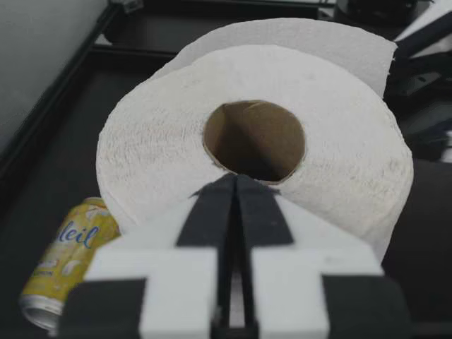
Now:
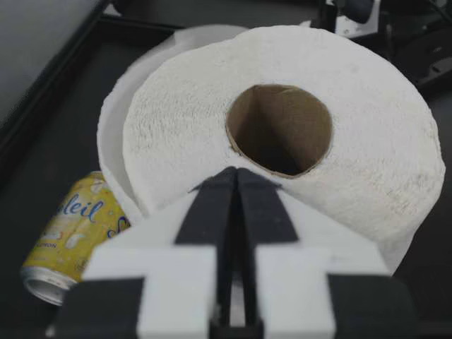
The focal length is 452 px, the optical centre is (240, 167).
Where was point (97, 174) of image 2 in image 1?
[93, 200]
